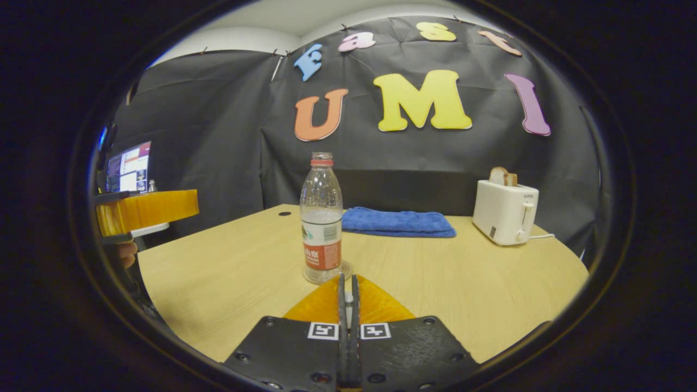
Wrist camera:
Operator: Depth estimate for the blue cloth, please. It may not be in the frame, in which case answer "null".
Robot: about 50.9 cm
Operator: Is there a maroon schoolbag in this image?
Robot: no
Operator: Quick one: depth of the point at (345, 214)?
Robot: about 61.6 cm
